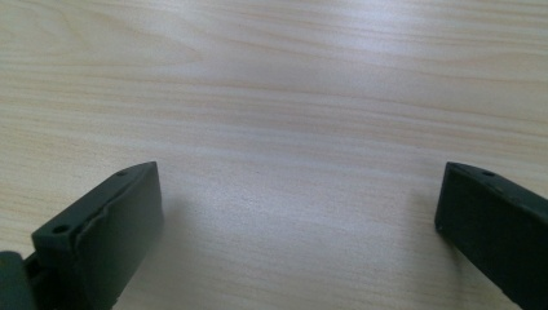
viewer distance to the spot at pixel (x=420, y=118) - 11.8 centimeters
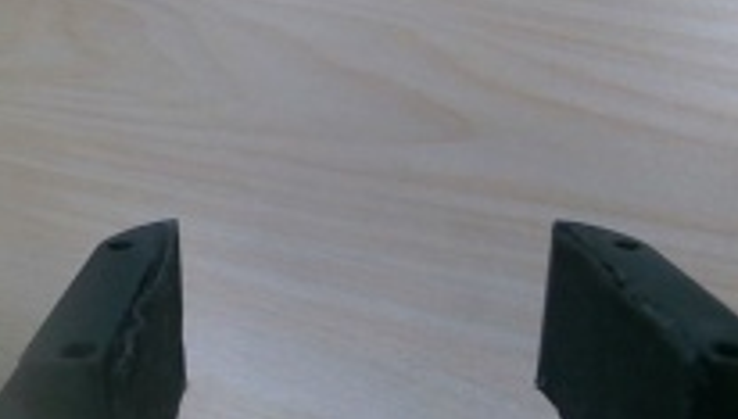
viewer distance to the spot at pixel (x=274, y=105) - 18.9 centimeters
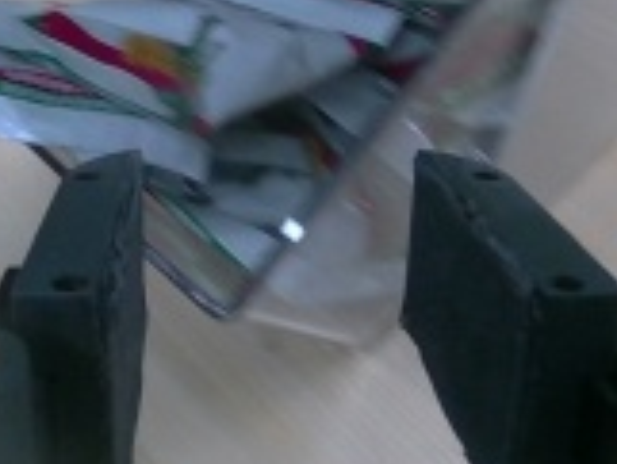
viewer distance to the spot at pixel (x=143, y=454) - 20.4 centimeters
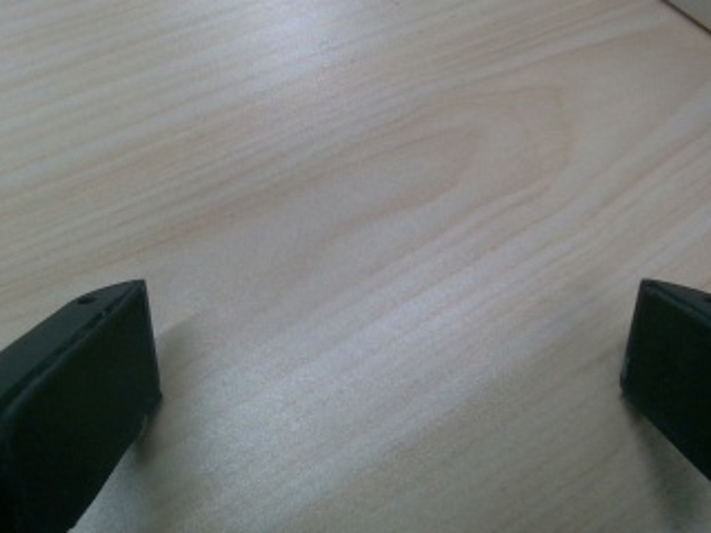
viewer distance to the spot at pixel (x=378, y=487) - 9.9 centimeters
